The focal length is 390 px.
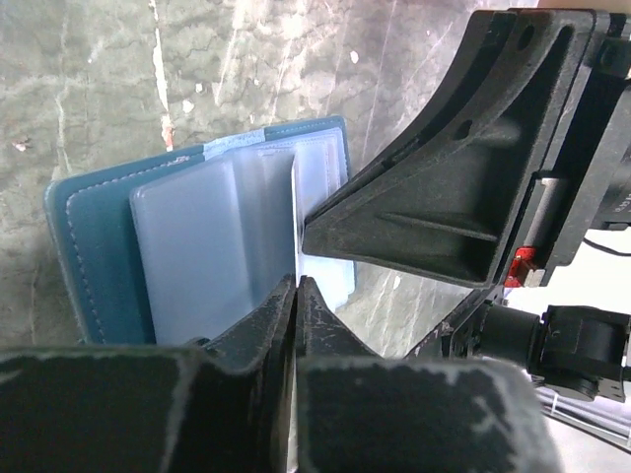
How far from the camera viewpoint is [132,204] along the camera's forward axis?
0.350 ft

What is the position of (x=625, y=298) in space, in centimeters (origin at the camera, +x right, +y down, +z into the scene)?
(49.2, 9.3, 60.3)

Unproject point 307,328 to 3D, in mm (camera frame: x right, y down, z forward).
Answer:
(-2, 22, 93)

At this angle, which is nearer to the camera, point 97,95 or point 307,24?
point 97,95

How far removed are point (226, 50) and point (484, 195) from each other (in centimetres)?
11.5

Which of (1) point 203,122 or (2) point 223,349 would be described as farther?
(1) point 203,122

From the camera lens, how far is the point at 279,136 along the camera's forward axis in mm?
169

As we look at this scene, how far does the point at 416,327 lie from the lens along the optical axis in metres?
0.33

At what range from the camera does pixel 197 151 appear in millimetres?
136

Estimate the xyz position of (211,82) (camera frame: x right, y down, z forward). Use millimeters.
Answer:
(-39, -59, 145)

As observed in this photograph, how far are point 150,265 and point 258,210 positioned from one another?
52 mm

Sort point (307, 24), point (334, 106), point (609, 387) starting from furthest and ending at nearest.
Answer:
1. point (609, 387)
2. point (334, 106)
3. point (307, 24)

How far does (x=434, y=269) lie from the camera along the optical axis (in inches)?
6.43

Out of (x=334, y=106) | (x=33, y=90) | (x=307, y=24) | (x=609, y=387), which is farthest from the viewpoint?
(x=609, y=387)

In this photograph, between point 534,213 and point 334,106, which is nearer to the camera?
point 534,213

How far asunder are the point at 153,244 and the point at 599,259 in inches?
28.20

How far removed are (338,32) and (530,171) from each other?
0.403 feet

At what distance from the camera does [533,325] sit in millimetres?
409

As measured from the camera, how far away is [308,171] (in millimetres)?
179

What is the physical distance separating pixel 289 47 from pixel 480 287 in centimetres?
13.4

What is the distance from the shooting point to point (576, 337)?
1.211 feet

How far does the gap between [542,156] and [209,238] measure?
11.6 cm

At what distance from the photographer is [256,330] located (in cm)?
9.0
